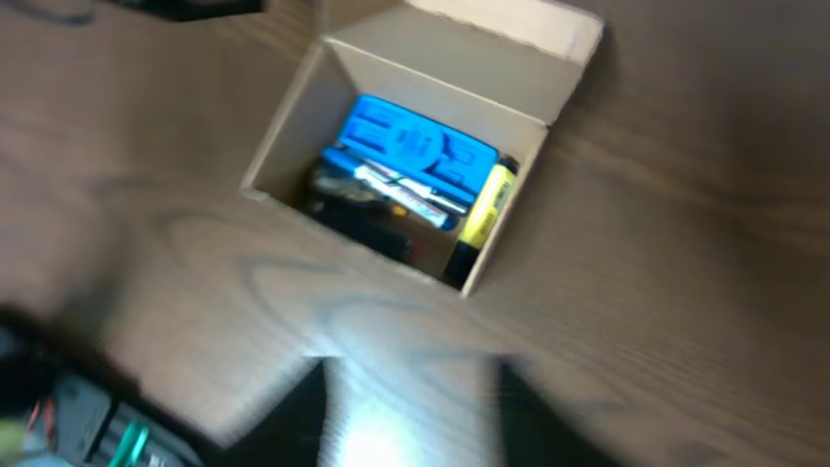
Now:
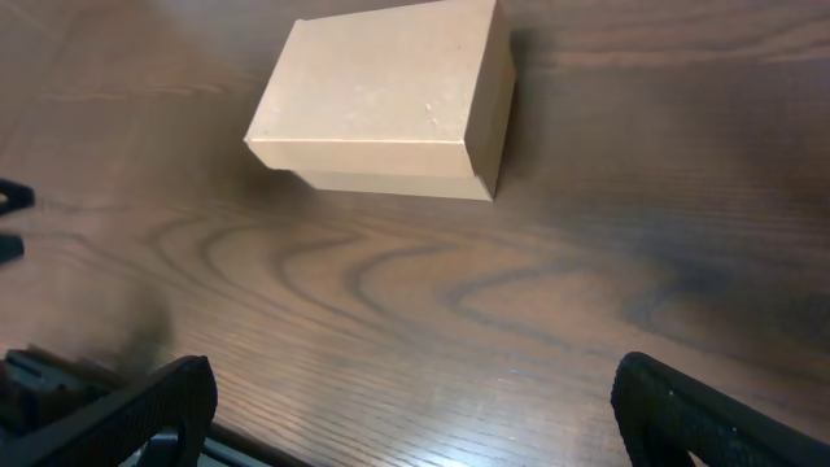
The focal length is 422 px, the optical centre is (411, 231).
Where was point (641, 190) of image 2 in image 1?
[606, 313]
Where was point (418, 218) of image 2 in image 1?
[399, 270]
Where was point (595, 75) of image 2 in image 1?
[605, 179]
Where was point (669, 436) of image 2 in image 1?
on the gripper
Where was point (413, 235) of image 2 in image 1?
[391, 286]
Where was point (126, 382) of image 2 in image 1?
[68, 343]
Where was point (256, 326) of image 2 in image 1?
[217, 327]
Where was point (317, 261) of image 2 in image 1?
[289, 280]
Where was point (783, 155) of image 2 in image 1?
[727, 322]
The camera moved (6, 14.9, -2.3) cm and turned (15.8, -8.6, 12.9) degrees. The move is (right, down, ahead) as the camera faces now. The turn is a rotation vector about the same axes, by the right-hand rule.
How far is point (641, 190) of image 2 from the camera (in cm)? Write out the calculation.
Match in image 1: (606, 313)
Lens distortion: small
Corrected for the turn = (606, 313) rotated by (-15.8, 8.6, -12.9) degrees = (742, 393)
Disparity in y = 393 − 190 = 203 px
Pixels from centre = 393 − 231 = 162 px
Depth = (focal length × move down − pixels from centre × move ahead) ÷ disparity = (422 × 14.9 − 162 × (-2.3)) ÷ 203 = (6287.8 − (-372.6)) ÷ 203 = 6660.4 ÷ 203 = 32.8 cm
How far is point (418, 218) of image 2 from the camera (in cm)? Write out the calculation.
Match in image 1: (399, 270)
Lens distortion: small
Corrected for the turn = (399, 270) rotated by (-15.8, 8.6, -12.9) degrees = (487, 388)
Disparity in y = 388 − 218 = 170 px
Pixels from centre = 388 − 231 = 157 px
Depth = (focal length × move down − pixels from centre × move ahead) ÷ disparity = (422 × 14.9 − 157 × (-2.3)) ÷ 170 = (6287.8 − (-361.1)) ÷ 170 = 6648.9 ÷ 170 = 39.1 cm
